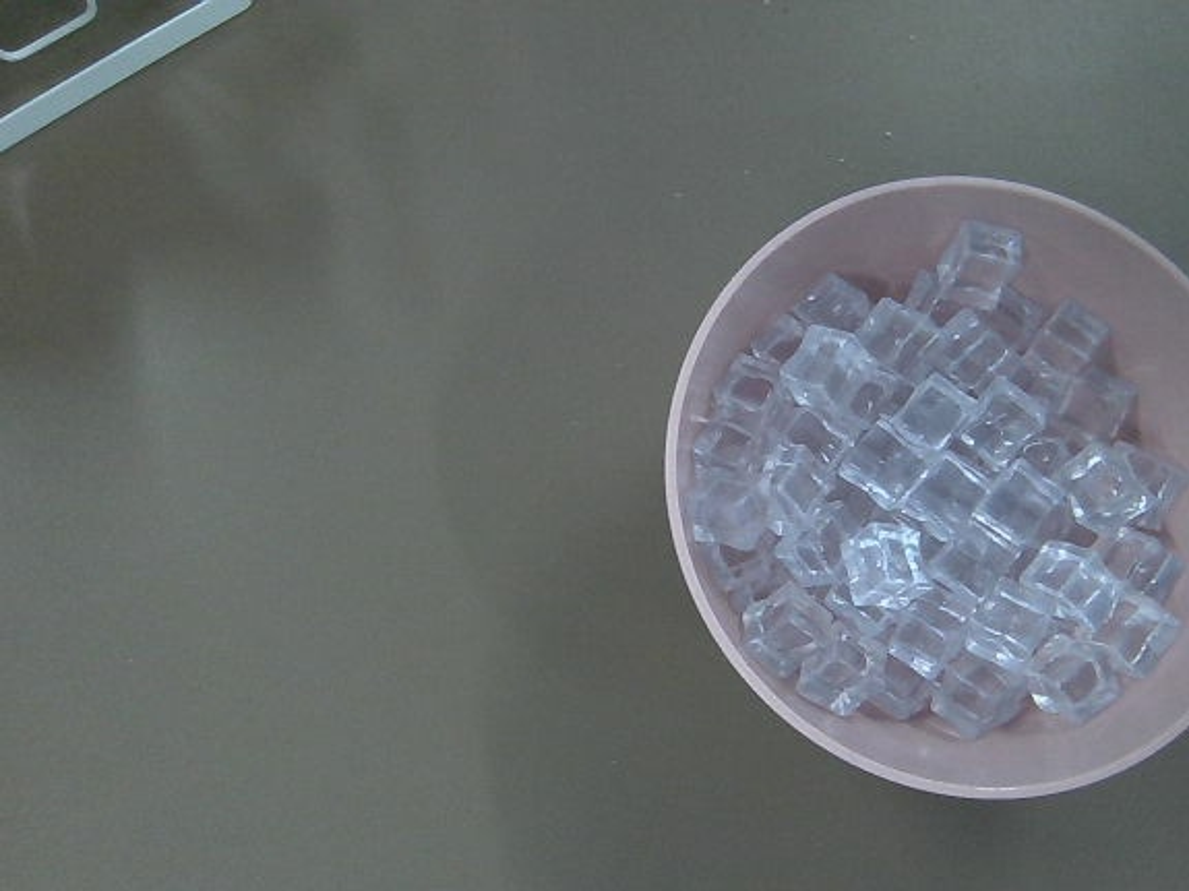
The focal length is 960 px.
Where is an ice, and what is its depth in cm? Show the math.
Location: (1072, 672)
Opposite edges: (1033, 665), (1119, 693)
Size in pixels = √((1119 - 1033)² + (693 - 665)²) = 90 px
True size ≈ 2.9 cm
Distance from the camera = focal length · true size / size in pixels = 960 · 2.9 / 90 = 30.9 cm
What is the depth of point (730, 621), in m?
0.314
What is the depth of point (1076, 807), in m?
0.379
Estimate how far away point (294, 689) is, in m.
0.366
